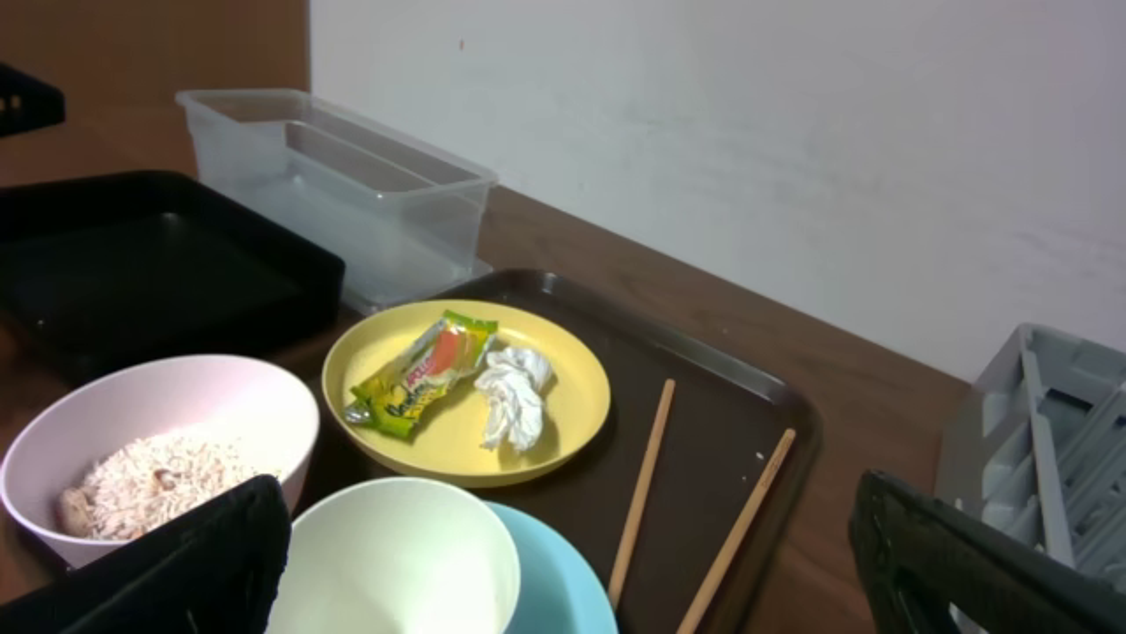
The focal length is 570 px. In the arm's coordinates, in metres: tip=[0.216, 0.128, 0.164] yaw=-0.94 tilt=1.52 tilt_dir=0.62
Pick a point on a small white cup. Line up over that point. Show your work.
Small white cup: pixel (405, 555)
Spot straight below the gripper: below the picture
Gap right in the picture ≈ -0.044 m
Gap up in the picture ≈ 0.088 m
Picture right, in the arm's axes = (cos(yaw), sin(yaw)) = (cos(-0.94), sin(-0.94)) = (0.590, -0.808)
Picture up, in the arm's axes = (-sin(yaw), cos(yaw)) = (0.808, 0.590)
Move = gap right · picture right + gap up · picture up = -0.044 · (0.590, -0.808) + 0.088 · (0.808, 0.590) = (0.045, 0.087) m
New position = tip + move = (0.216, 0.128) + (0.045, 0.087) = (0.261, 0.215) m
Distance to move = √(0.045² + 0.087²) = 0.098 m
Lined up to begin with (within 0.02 m)? 0.098 ≥ 0.02, so no
